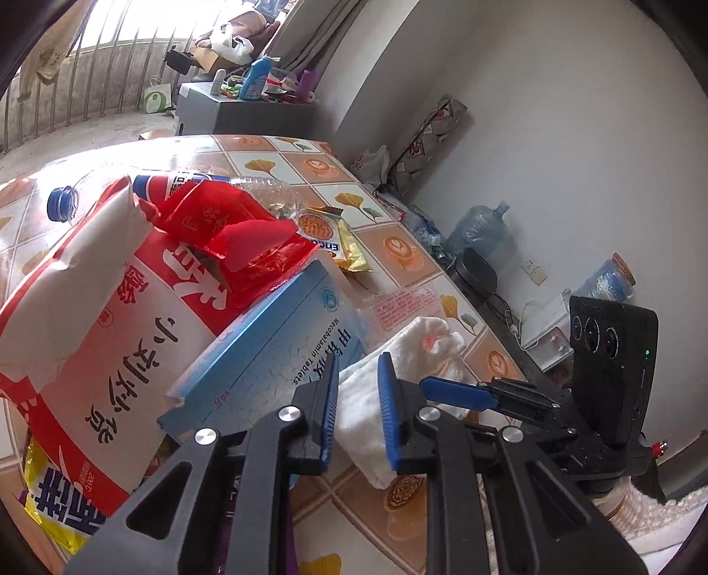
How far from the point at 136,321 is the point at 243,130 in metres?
1.03

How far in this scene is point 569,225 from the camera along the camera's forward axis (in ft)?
3.83

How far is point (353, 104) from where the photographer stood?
106.5 centimetres

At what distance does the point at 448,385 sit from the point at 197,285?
0.18 meters

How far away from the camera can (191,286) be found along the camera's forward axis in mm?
144

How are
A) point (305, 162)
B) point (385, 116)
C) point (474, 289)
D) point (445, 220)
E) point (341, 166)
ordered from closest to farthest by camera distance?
point (305, 162)
point (341, 166)
point (474, 289)
point (385, 116)
point (445, 220)

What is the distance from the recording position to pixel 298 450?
0.07 m

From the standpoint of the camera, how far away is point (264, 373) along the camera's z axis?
0.405 ft

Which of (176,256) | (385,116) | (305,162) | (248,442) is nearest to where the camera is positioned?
(248,442)

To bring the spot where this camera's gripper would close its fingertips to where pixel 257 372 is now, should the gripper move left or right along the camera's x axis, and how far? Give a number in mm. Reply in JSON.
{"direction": "left", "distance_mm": 46}

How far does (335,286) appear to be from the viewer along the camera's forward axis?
0.19 metres

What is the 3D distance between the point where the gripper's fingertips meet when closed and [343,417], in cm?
2.8

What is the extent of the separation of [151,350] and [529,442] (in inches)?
6.61

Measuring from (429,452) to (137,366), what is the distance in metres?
0.14

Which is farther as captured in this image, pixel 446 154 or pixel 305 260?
pixel 446 154

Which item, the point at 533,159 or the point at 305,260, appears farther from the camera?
the point at 533,159

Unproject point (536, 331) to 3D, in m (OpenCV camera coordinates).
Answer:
(1.062, 0.197, 1.325)

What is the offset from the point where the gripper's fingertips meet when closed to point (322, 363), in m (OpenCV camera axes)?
(-0.018, 0.003, 0.024)

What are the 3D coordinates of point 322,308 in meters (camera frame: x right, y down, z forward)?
(-0.020, 0.006, 0.170)

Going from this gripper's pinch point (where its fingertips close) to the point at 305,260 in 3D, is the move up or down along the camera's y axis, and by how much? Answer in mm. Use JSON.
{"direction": "up", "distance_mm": 59}

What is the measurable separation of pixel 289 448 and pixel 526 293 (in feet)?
5.90

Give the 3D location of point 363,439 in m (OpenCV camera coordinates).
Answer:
(0.005, 0.075, 0.131)

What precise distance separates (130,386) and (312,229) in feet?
0.75

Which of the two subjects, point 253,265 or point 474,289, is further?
point 474,289

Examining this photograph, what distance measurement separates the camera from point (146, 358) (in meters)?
0.11

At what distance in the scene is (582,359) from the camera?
0.13 meters

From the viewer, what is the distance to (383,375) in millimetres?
108
